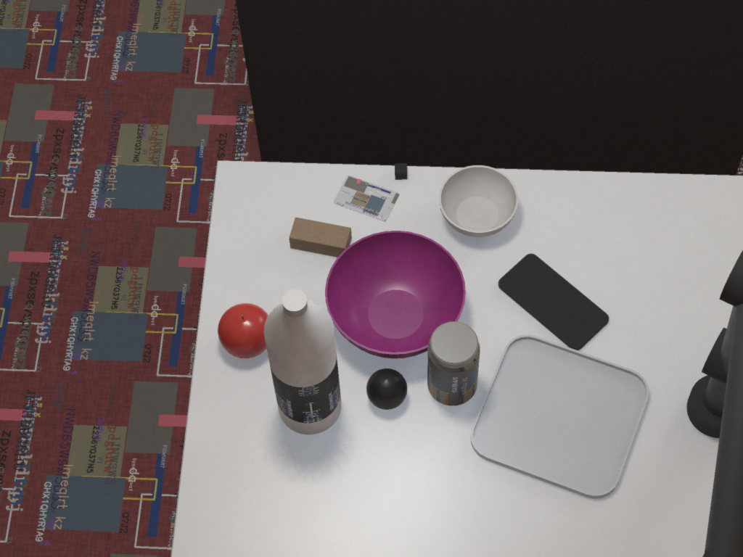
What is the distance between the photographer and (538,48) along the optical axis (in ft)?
8.640

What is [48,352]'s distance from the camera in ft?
9.784

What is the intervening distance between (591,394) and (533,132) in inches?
32.78

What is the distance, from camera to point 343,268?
2196 mm

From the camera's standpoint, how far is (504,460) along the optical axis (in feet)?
6.885

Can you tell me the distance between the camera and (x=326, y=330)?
192.9cm

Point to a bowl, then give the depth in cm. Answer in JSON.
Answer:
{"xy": [478, 201], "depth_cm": 229.7}

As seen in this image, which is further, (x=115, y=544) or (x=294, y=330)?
(x=115, y=544)

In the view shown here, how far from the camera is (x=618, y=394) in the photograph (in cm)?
214.2

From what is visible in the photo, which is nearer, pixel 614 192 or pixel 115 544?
pixel 614 192

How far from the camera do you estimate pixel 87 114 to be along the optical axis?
127.89 inches

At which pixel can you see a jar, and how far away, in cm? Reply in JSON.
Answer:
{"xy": [453, 363], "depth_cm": 202.8}

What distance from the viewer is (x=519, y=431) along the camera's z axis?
2.119 metres

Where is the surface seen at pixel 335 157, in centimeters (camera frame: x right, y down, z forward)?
(-6.9, -23.3, 296.1)

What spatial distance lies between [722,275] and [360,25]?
0.769 metres

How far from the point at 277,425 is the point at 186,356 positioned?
0.866m

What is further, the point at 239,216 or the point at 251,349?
the point at 239,216

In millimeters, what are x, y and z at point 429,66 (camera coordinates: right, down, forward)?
(102, -369, 2694)

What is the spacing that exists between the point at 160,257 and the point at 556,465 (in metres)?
1.225
